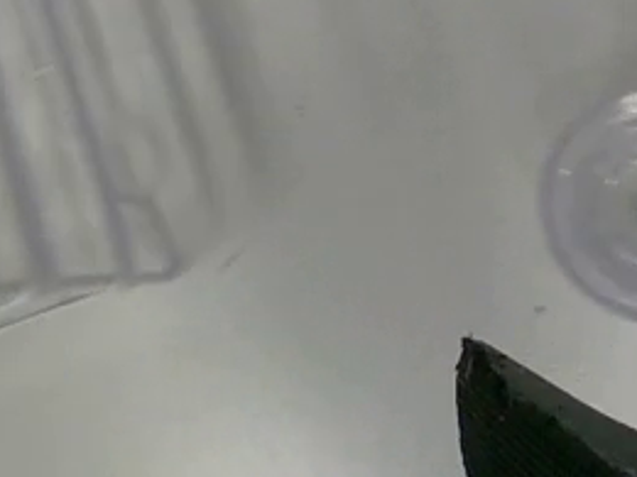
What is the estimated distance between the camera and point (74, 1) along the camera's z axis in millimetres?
375

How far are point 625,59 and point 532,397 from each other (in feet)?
0.74

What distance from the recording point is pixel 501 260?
33.0 centimetres

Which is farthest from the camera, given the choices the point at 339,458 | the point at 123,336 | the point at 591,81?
the point at 123,336

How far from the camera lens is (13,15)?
383 millimetres

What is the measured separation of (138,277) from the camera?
0.37 m

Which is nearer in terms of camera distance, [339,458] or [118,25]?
[339,458]

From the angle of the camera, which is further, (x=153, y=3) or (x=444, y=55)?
(x=153, y=3)

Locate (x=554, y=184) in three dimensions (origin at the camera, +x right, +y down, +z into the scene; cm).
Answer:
(7.7, -1.8, 32.6)

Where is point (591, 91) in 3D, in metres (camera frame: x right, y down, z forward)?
(0.089, -0.048, 0.323)

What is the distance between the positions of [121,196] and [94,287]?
37 millimetres

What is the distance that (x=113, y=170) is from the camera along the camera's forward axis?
36.9 centimetres

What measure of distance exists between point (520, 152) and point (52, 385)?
0.20 m

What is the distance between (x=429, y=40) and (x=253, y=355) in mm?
129

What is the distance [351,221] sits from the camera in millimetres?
344

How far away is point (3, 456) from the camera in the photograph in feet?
1.25

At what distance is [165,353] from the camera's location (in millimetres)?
363

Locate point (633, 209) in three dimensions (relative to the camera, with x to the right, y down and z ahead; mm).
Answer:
(100, -10, 320)

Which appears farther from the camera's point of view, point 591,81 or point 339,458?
point 339,458

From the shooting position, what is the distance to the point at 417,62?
339 millimetres

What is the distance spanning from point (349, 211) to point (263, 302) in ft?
0.15

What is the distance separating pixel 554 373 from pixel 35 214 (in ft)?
0.67

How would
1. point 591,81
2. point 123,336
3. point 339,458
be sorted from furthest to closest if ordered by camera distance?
point 123,336, point 339,458, point 591,81
